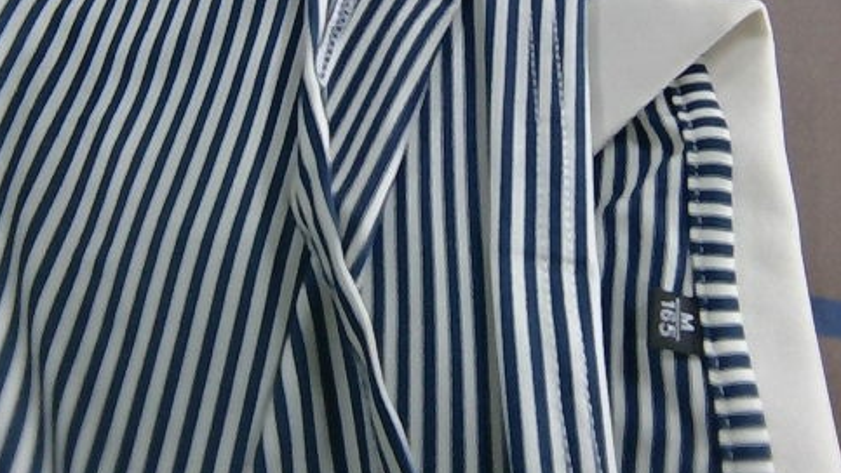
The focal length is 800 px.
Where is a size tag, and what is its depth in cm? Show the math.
Position in the image: (672, 312)
Endpoints: (674, 293), (674, 350)
Apparent size = 350 - 293 = 57 px
Actual size ~ 1.3 cm
Depth = focal length * actual size / apparent size = 800 * 1.3 / 57 = 18.2 cm
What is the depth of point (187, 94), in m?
0.21
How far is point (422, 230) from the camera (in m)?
0.20
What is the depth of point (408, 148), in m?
0.21
